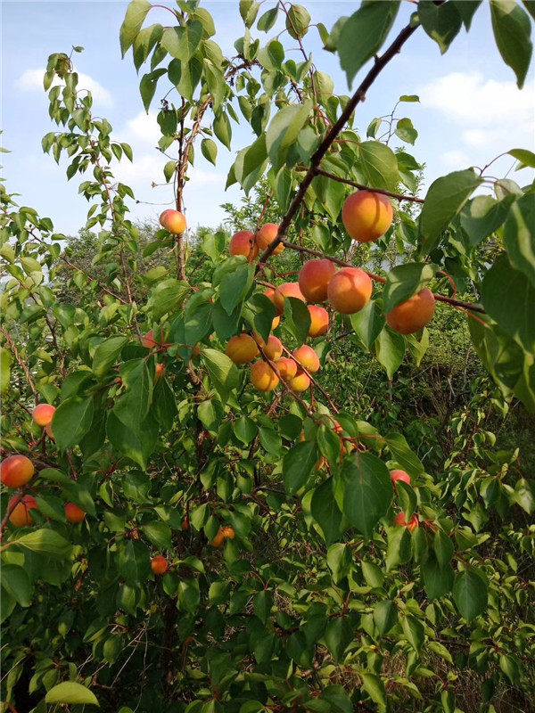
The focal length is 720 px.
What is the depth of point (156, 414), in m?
0.686
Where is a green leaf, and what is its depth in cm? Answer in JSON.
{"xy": [364, 491], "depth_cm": 62.2}
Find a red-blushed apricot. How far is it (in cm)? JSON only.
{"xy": [366, 215], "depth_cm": 65.7}
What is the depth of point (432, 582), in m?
0.725
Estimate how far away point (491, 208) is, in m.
0.511
